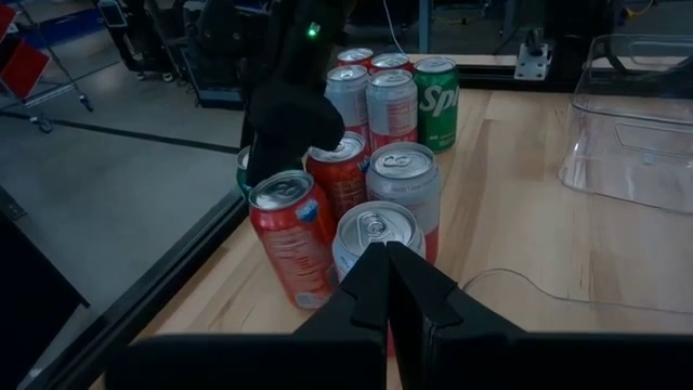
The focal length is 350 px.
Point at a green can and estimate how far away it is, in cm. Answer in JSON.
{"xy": [436, 79], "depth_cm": 44.5}
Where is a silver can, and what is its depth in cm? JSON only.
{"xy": [379, 221], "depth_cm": 24.6}
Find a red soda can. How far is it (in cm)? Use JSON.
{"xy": [391, 92], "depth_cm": 42.8}
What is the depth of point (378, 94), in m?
0.434
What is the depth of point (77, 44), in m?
4.180
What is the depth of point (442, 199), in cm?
43.6
